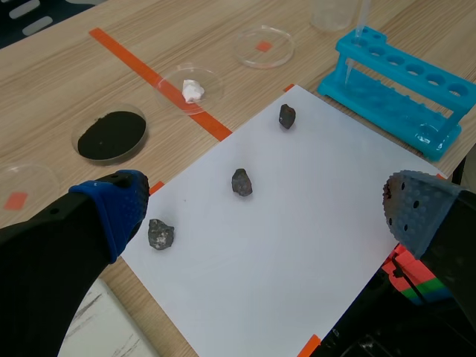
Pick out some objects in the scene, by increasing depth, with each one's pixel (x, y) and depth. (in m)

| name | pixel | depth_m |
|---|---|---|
| dark gray rock | [161, 236] | 0.267 |
| white paper sheet | [260, 246] | 0.275 |
| dark gray rock | [241, 184] | 0.293 |
| clear petri dish | [25, 190] | 0.315 |
| blue test tube rack | [429, 132] | 0.321 |
| dark gray rock | [287, 115] | 0.337 |
| clear petri dish | [115, 134] | 0.348 |
| black powder | [114, 134] | 0.349 |
| white chunk | [192, 91] | 0.369 |
| clear petri dish | [167, 91] | 0.389 |
| clear petri dish | [265, 47] | 0.432 |

